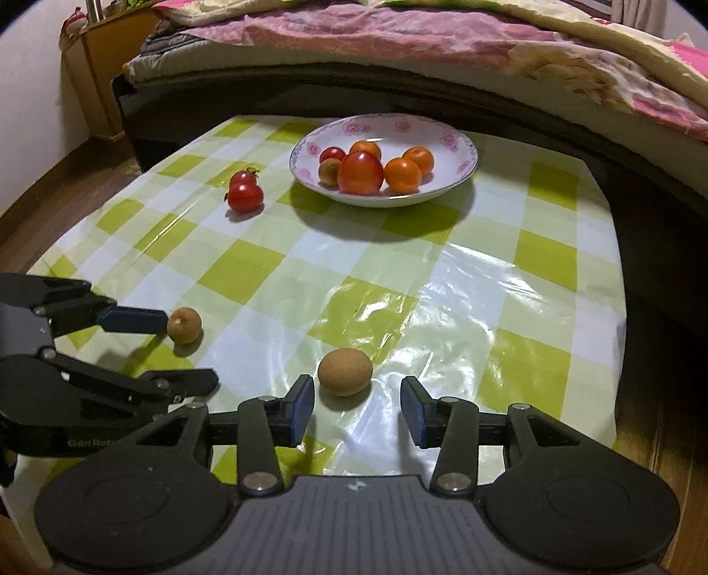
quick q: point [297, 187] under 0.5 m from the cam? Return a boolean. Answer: True
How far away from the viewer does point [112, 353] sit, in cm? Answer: Point [112, 353] sits about 20.8 cm away.
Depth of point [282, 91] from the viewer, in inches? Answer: 16.1 in.
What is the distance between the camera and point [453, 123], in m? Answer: Maybe 0.332 m.
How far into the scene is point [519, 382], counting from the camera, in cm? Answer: Estimated at 17.8 cm.
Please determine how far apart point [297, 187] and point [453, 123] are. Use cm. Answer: Approximately 19.9 cm.
